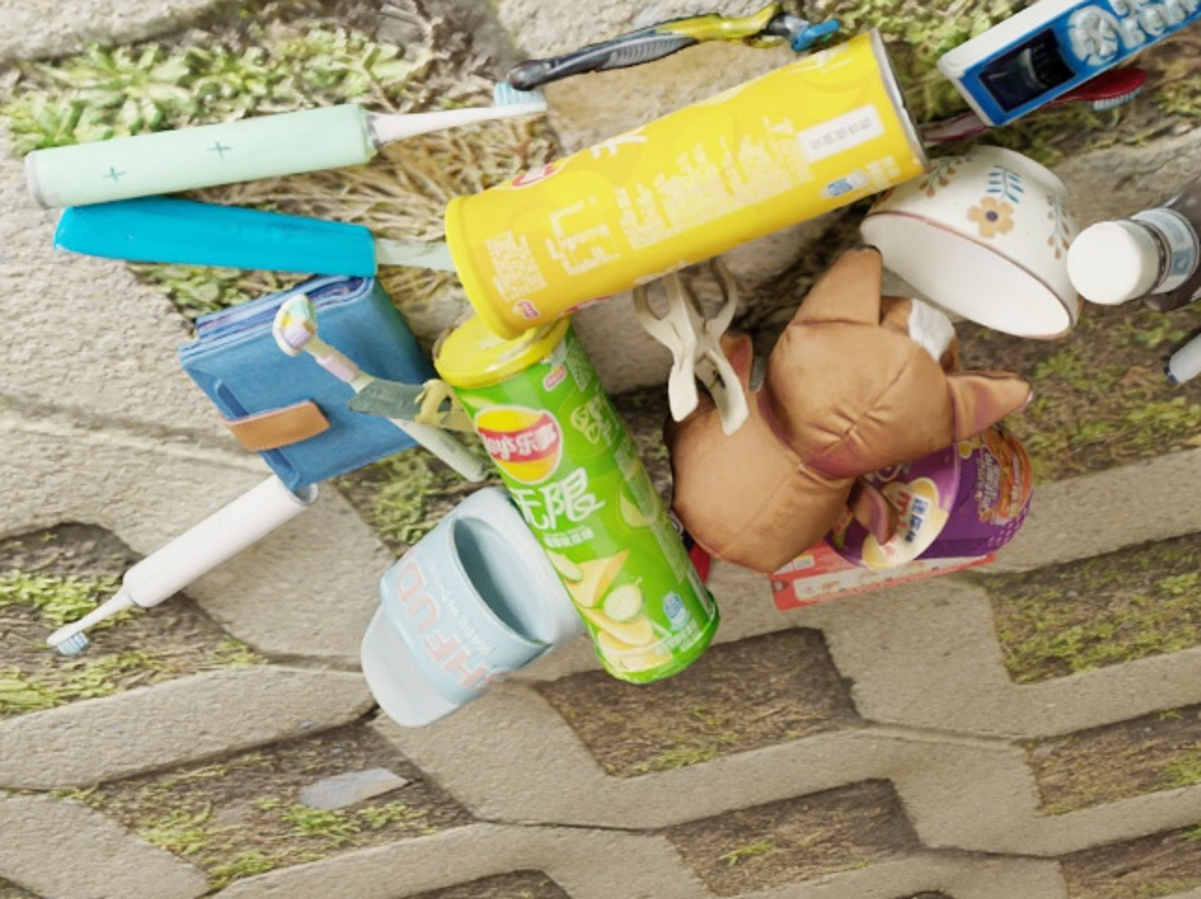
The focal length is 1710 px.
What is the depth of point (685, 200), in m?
0.737
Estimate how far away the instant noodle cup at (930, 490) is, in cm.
99.5
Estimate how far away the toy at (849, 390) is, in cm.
90.2
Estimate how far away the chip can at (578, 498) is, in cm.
88.7
